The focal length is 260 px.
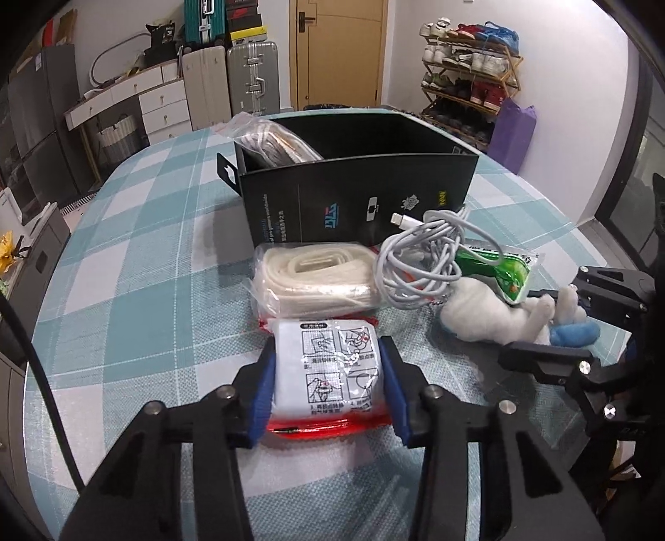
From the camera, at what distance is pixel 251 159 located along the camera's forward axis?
0.485 ft

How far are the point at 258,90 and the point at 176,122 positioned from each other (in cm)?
61.6

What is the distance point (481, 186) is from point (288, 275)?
30.0 centimetres

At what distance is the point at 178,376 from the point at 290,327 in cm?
7.6

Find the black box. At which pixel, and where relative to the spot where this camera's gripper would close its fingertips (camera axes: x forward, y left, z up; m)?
(358, 200), offset (0.024, -0.017, 0.082)

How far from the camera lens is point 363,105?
216.0 centimetres

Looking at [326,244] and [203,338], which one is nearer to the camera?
[203,338]

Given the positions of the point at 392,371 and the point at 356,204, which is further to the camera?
the point at 356,204

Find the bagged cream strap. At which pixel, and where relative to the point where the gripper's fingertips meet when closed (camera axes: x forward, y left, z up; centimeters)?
(316, 277), offset (-0.7, 0.7, 3.4)

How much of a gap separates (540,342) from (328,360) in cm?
11.3

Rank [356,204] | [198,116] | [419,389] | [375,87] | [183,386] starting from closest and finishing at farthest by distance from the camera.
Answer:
[419,389]
[183,386]
[356,204]
[198,116]
[375,87]

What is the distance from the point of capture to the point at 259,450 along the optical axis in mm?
97

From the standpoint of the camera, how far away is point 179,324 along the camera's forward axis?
0.140 meters

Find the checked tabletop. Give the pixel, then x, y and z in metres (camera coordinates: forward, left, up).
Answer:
(146, 291), at (0.154, 0.139, -0.011)

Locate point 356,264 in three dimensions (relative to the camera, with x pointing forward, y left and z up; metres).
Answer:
(0.133, -0.013, 0.006)

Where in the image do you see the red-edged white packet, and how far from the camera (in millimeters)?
[331,375], 100 millimeters

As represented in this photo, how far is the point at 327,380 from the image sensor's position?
0.323 feet

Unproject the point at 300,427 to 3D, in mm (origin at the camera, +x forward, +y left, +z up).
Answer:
(93, 13, -63)

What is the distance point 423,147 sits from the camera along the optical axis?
213 millimetres

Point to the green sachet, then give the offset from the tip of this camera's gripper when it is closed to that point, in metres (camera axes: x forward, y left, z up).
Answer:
(499, 271), offset (0.004, -0.105, 0.038)

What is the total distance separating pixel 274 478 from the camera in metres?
0.088

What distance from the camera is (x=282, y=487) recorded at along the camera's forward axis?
0.279 ft

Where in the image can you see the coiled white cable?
(424, 258)
